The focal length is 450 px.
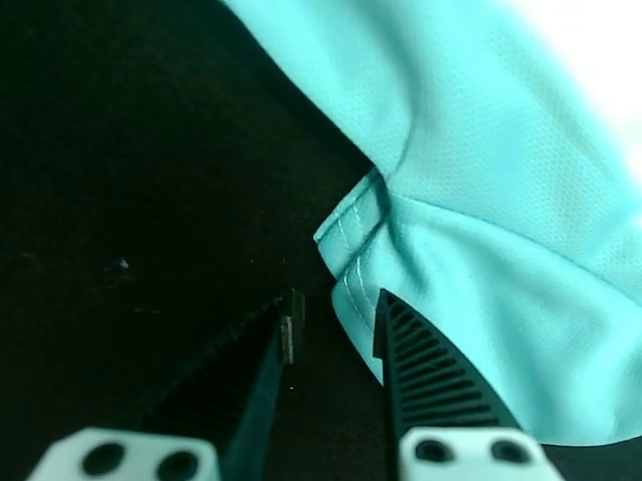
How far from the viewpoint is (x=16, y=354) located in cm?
17.5

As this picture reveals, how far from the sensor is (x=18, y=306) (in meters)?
0.165

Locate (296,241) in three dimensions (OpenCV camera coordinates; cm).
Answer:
(-0.7, 0.2, 15.0)

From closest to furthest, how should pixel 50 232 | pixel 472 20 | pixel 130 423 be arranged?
pixel 130 423
pixel 472 20
pixel 50 232

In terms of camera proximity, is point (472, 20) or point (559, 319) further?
point (559, 319)

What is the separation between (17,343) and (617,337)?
216mm

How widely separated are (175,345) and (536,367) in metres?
0.132

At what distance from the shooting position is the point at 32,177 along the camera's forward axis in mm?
143

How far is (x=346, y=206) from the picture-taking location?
0.470 ft

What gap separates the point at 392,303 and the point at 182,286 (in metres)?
0.076

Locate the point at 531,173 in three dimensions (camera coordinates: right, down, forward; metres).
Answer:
(0.062, -0.018, 0.132)

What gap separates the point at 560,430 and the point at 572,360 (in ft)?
0.122

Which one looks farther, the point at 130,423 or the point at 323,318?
the point at 323,318

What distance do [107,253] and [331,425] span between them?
0.109 m

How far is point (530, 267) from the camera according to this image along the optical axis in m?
0.144

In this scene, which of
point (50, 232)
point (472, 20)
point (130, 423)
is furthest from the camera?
point (50, 232)

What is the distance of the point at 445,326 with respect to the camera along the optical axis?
5.85 inches

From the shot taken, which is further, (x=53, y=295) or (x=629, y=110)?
(x=53, y=295)

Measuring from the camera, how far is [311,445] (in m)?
0.191

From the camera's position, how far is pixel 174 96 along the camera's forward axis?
131 millimetres

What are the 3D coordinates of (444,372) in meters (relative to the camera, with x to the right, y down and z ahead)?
(0.027, 0.029, 0.096)

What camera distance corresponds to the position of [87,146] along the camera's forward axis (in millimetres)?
138
